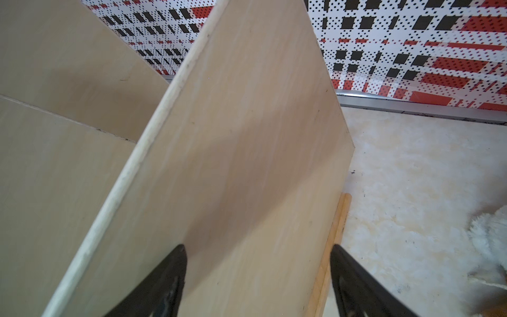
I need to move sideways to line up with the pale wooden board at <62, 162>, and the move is 8.5 in left.
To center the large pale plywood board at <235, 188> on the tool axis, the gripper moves 0.6 in left and 0.6 in up.
